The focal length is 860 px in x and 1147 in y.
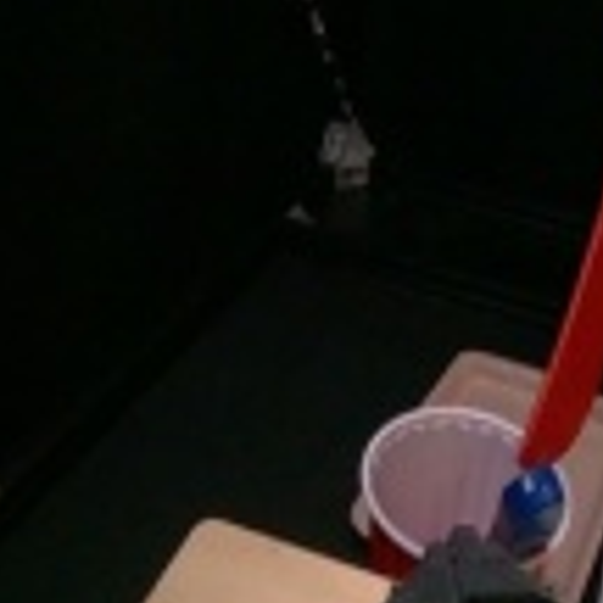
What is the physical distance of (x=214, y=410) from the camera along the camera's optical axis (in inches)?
24.39

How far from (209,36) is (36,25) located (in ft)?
0.612

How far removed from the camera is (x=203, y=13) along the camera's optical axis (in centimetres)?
71.9

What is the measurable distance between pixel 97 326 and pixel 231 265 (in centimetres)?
14.7

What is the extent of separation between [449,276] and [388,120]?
0.873ft

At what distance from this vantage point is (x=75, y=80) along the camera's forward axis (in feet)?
1.990

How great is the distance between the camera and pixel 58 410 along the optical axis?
0.616 m

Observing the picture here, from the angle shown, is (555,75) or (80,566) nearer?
(80,566)

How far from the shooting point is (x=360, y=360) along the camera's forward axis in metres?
0.674

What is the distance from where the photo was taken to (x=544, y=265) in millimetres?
803

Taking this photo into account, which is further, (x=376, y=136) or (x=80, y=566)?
(x=376, y=136)

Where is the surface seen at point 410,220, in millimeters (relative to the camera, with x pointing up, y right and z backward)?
(58, 108, -851)

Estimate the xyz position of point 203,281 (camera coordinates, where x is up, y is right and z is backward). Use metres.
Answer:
(0.010, -0.080, -0.745)

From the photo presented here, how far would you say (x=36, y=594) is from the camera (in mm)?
490

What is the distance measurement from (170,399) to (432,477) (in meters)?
0.249

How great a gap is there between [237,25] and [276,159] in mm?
119

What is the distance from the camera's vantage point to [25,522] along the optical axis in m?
0.539

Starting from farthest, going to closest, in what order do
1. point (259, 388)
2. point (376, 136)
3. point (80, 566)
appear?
point (376, 136), point (259, 388), point (80, 566)

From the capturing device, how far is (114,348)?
0.673 m

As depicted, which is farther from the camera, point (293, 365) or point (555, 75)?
point (555, 75)

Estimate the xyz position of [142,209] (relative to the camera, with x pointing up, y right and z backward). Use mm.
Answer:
(50, -119, -689)

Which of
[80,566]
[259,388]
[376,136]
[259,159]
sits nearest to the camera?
[80,566]

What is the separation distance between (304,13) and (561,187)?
0.301 metres
